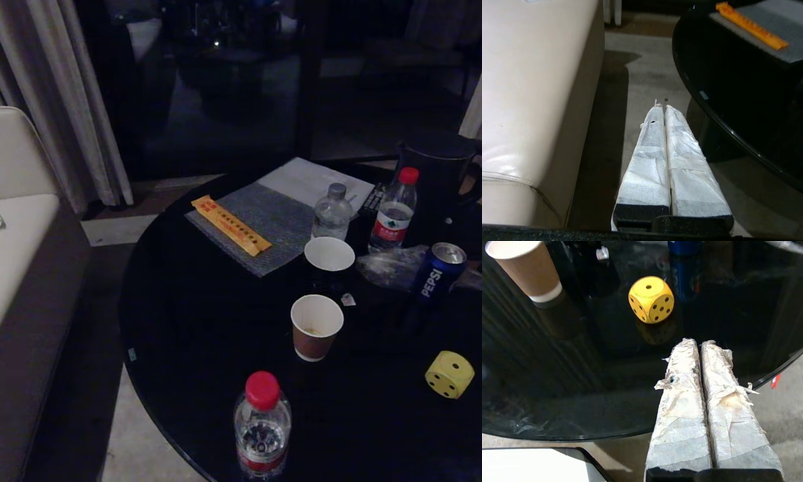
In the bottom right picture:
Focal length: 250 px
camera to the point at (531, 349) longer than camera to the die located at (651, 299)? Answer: Yes
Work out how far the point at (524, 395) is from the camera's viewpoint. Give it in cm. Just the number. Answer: 35.4
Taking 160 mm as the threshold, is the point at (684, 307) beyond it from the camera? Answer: Yes
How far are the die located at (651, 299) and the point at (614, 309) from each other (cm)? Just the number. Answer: 9.2
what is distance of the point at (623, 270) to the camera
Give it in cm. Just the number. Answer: 46.5
